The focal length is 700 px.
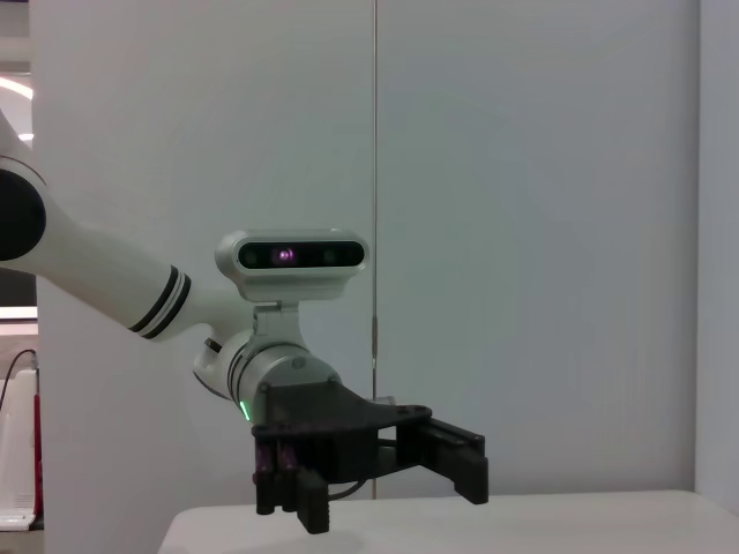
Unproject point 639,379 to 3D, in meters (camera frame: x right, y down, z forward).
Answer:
(0.271, 0.104, 0.729)

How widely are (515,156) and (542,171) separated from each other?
3.1 centimetres

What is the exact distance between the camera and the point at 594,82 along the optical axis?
70.0 centimetres

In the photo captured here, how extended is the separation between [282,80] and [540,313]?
0.347 m

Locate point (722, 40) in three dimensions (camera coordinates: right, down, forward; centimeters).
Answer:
(32.6, -22.6, 66.8)

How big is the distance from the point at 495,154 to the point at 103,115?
0.381m

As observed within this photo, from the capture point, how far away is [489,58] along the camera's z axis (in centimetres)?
69.1

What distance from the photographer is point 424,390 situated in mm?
715

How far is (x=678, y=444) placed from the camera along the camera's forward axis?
737 millimetres

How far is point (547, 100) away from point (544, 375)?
10.95 inches

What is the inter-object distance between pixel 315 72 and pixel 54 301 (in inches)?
13.30

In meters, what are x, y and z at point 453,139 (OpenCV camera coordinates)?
(0.075, -0.139, 0.696)

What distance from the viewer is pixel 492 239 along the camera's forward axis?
2.320 ft

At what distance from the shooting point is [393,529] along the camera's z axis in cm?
64.6

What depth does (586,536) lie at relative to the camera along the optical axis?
64.0 centimetres

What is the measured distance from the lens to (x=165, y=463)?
2.300 feet

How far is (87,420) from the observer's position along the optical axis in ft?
2.278

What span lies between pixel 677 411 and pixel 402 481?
0.967ft
